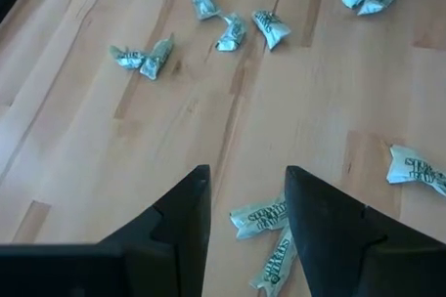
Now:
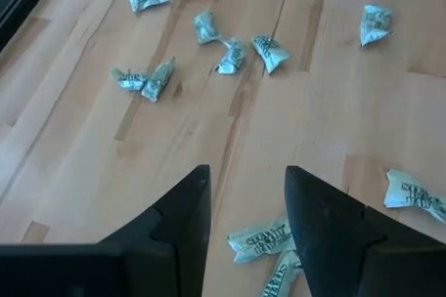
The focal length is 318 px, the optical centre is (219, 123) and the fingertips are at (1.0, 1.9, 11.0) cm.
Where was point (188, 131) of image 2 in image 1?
[188, 109]
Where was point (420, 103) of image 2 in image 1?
[425, 77]
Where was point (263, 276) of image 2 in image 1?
[266, 251]
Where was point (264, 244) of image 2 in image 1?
[266, 220]
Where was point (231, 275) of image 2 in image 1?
[233, 250]
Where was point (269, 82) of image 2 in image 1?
[270, 58]
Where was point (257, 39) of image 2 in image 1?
[258, 14]
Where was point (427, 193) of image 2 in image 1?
[431, 168]
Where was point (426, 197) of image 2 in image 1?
[430, 172]
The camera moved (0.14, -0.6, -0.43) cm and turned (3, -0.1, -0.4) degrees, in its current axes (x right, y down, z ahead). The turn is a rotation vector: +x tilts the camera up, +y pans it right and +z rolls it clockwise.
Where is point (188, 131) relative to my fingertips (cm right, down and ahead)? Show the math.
In image 1: (188, 109)
Lens distortion: small
With the camera's turn undone = (188, 109) rotated by (-3, 0.1, 0.4) degrees = (189, 125)
Disparity in y = 125 - 131 = -6 px, too small to triangulate
Estimated depth ≈ 30.7 cm
Right of the camera = (x - centre x) · depth / focal length = (188 - 219) · 30.7 / 318 = -3.0 cm
Down from the camera = (y - centre y) · depth / focal length = (131 - 123) · 30.7 / 318 = 0.8 cm
From the fingertips = (right, down, depth) - fingertips = (-3.0, 0.8, 30.7) - (1.0, 1.9, 11.0) = (-4.0, -1.1, 19.7) cm
Between the fingers? no
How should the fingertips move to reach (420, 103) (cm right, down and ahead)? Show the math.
In image 1: (425, 77)
Lens distortion: small
With the camera's turn undone = (425, 77) rotated by (-3, 0.1, 0.4) degrees = (425, 95)
Disparity in y = 95 - 103 = -8 px, too small to triangulate
Estimated depth ≈ 27.4 cm
Right of the camera = (x - centre x) · depth / focal length = (420 - 219) · 27.4 / 318 = 17.3 cm
Down from the camera = (y - centre y) · depth / focal length = (103 - 123) · 27.4 / 318 = -1.7 cm
From the fingertips = (right, down, depth) - fingertips = (17.3, -1.7, 27.4) - (1.0, 1.9, 11.0) = (16.3, -3.6, 16.4) cm
Between the fingers? no
